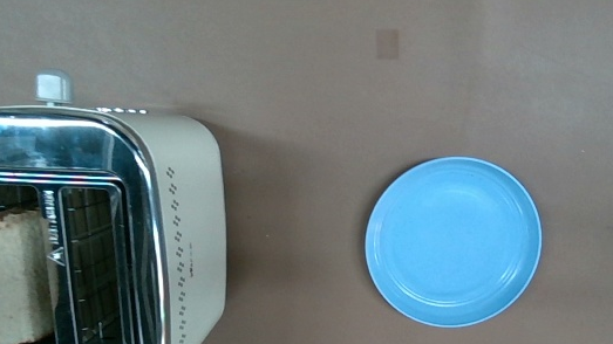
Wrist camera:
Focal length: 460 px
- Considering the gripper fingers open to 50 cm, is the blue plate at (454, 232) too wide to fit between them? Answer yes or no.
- No
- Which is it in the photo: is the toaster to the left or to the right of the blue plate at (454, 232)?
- Left
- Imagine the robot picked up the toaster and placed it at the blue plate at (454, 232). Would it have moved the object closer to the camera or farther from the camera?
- Farther
